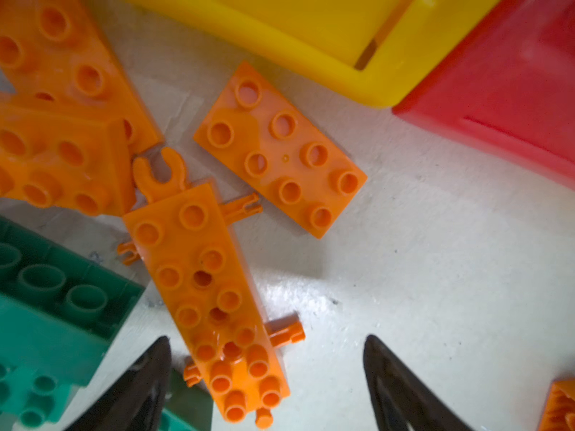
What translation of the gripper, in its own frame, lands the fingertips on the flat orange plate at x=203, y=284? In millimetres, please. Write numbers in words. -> Left: twenty-three millimetres, up: twenty-two millimetres, forward: nine millimetres.
